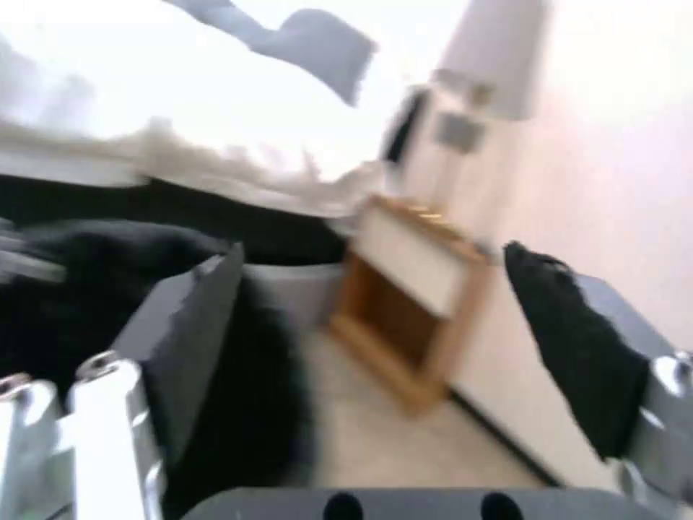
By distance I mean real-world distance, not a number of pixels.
The estimated distance from point <290, 243> to point <345, 71> is 0.531 m.
Straight-line distance, point <37, 370> to point <457, 294>: 0.951 m.
The camera is separated from point <457, 294> by 1.035 m.
